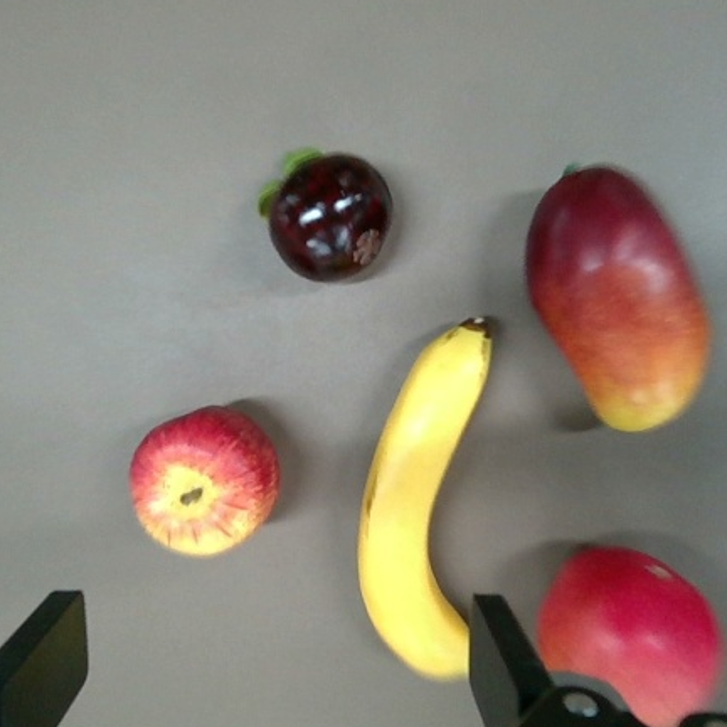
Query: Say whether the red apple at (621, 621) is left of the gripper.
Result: no
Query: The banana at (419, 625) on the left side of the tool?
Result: no
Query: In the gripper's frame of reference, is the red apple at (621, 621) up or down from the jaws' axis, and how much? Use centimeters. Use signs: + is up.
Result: -5.3
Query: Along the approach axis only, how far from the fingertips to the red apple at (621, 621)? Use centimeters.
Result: 11.4
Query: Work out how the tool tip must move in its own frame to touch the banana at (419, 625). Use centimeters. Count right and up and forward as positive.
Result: 6.1, -7.3, 15.4
